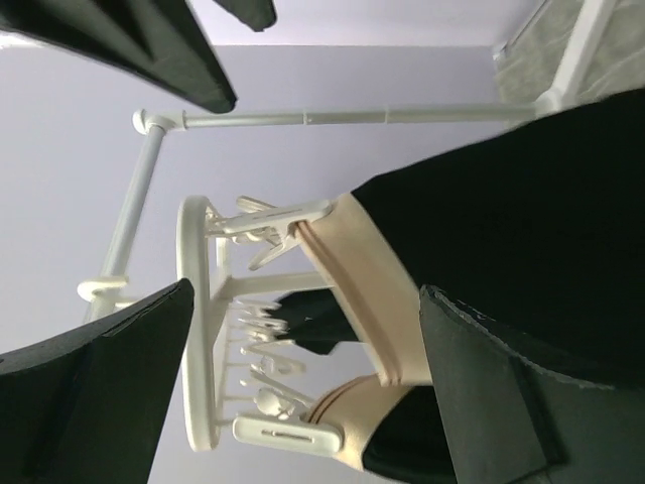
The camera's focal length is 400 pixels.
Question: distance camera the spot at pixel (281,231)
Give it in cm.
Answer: About 19.1 centimeters

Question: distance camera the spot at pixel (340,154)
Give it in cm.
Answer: About 68.7 centimeters

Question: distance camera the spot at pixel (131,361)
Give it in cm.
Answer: About 10.2 centimeters

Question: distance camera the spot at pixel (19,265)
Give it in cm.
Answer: About 60.7 centimeters

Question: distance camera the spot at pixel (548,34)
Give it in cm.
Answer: About 57.5 centimeters

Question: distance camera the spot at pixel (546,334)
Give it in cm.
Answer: About 16.3 centimeters

